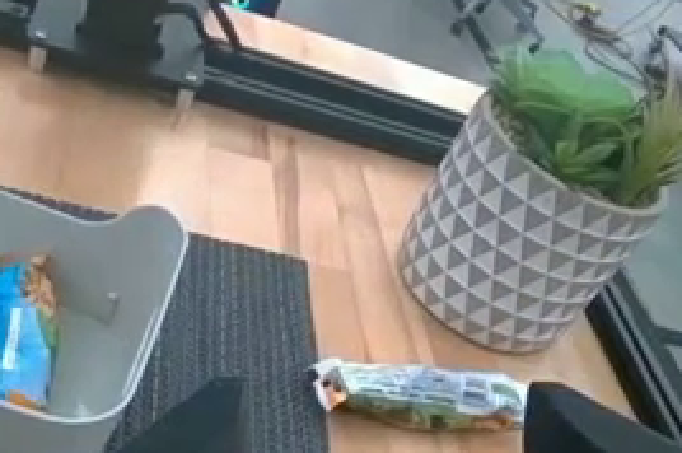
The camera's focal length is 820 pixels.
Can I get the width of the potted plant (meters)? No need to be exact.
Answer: I'd say 0.12 m.
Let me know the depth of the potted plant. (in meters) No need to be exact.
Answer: 0.46 m from the camera.
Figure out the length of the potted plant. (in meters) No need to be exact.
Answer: Estimated 0.18 m.
